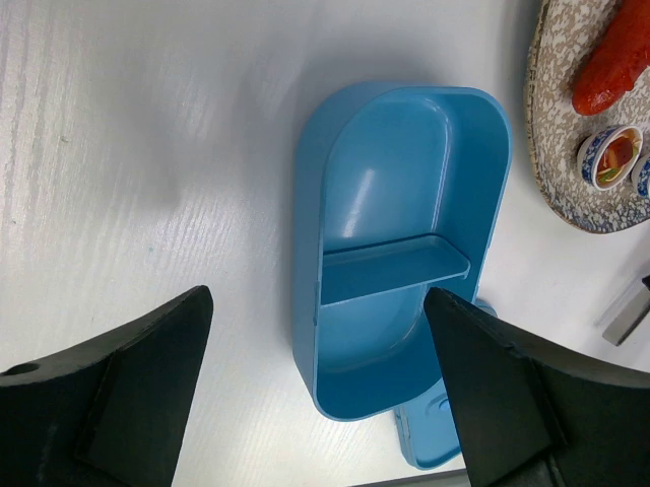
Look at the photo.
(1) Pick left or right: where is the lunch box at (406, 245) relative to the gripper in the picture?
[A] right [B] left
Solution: A
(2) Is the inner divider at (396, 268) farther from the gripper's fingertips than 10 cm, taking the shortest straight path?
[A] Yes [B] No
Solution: B
